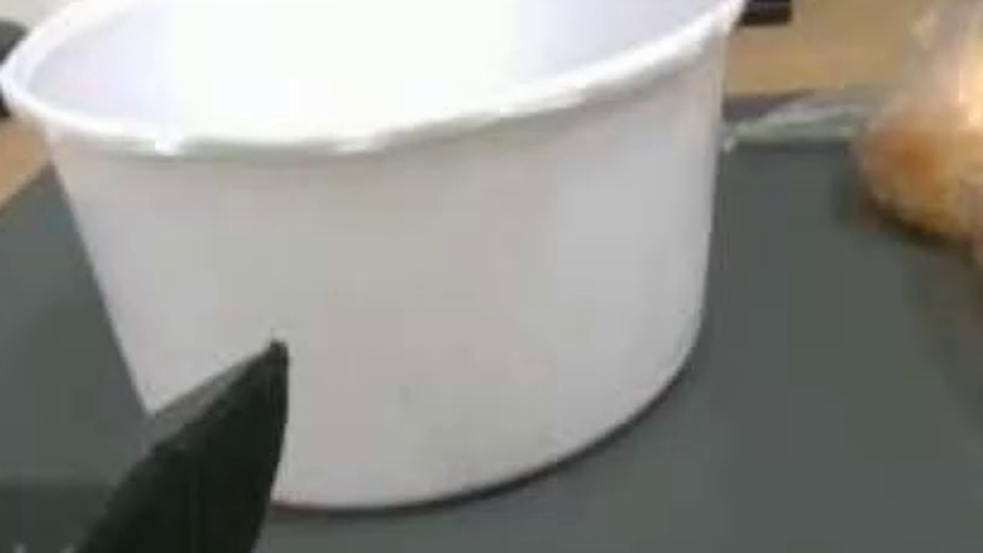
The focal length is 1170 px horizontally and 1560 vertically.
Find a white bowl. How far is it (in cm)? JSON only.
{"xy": [412, 149], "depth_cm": 28.7}
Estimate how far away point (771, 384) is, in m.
0.38
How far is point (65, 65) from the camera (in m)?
0.38
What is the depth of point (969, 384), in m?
0.38
